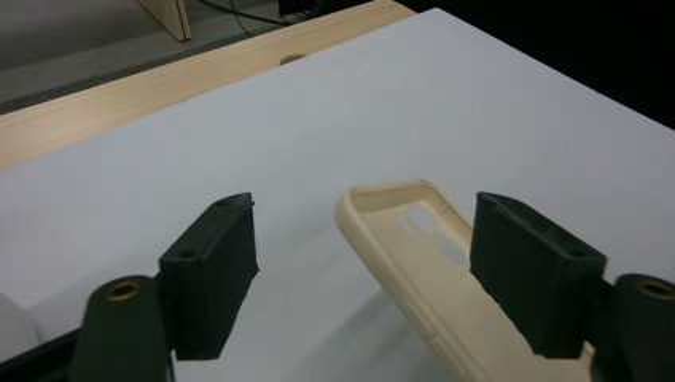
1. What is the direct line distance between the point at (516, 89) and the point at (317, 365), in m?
0.364
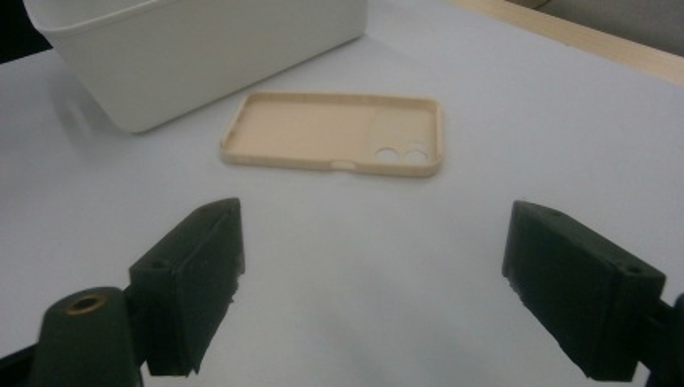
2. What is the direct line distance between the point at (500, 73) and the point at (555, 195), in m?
0.139
